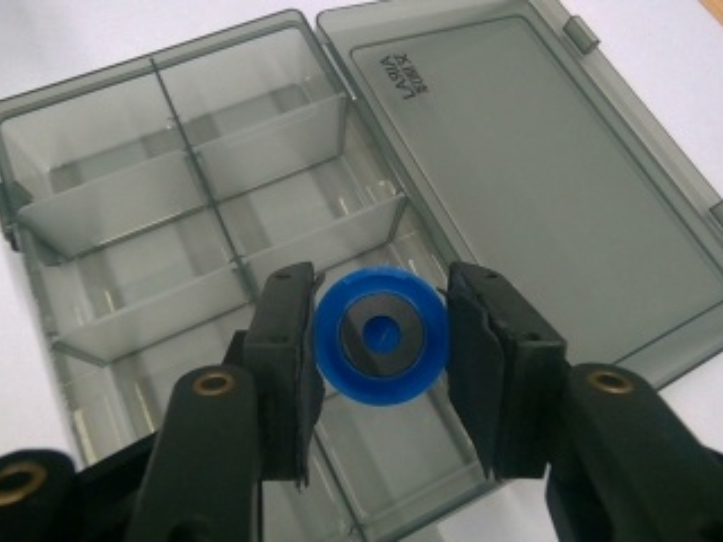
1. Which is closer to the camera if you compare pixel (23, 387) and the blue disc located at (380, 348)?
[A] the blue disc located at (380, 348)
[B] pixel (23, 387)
[A] the blue disc located at (380, 348)
